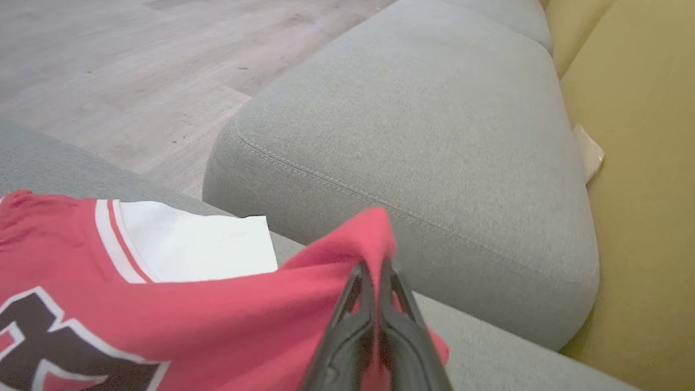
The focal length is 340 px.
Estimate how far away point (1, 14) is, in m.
1.035
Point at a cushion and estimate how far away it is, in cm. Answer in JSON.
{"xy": [410, 124], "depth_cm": 48.8}
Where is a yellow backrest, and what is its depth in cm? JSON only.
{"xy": [689, 76], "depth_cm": 49.6}
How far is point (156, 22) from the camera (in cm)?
124.1
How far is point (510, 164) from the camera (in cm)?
50.2
